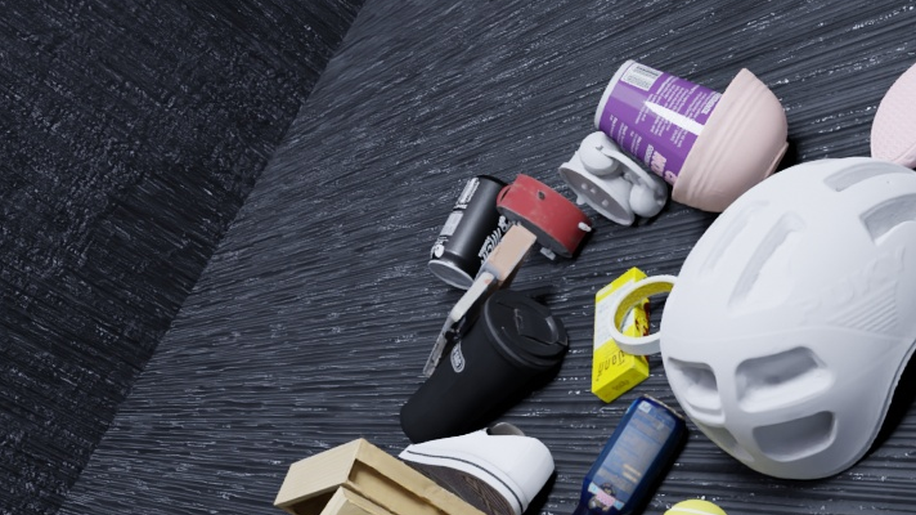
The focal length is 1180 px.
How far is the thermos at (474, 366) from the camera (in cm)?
136.7
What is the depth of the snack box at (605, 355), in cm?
124.4
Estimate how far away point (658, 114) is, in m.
1.219
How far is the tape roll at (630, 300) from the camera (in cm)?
119.3
